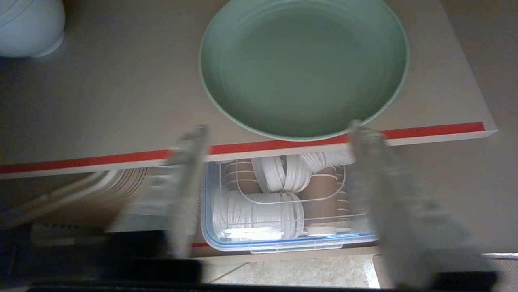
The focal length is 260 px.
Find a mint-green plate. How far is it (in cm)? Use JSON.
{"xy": [304, 67], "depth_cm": 29.0}
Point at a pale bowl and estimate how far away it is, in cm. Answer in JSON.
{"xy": [30, 24], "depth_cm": 28.2}
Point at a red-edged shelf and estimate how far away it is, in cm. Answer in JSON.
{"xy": [121, 155], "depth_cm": 26.2}
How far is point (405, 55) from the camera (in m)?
0.241
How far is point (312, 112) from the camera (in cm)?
25.6
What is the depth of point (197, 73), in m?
0.291
